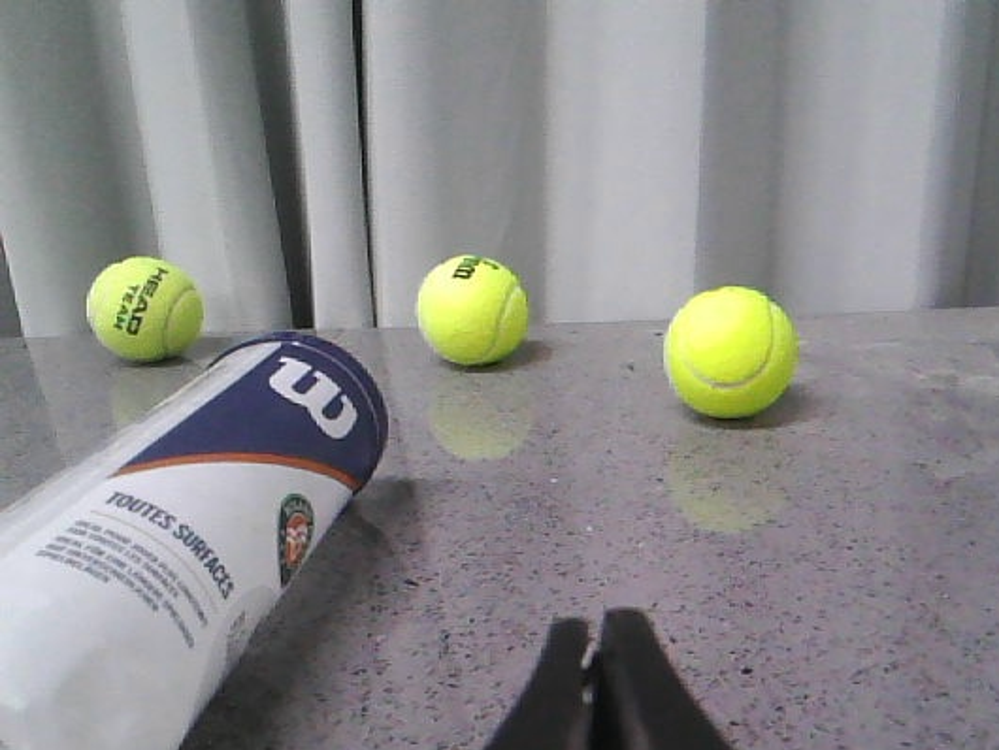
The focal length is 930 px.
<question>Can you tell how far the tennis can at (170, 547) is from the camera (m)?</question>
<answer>0.238 m</answer>
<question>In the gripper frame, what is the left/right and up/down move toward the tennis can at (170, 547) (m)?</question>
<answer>Left: 0.112 m, then down: 0.040 m</answer>
